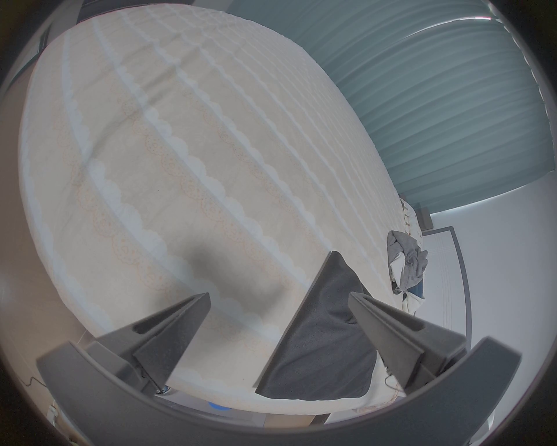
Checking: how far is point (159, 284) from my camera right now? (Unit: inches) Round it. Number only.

4

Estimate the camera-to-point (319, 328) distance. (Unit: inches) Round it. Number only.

7

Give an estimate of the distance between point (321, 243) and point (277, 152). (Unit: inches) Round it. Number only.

6

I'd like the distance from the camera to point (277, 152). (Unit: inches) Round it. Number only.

8

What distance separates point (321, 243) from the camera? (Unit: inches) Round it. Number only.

9

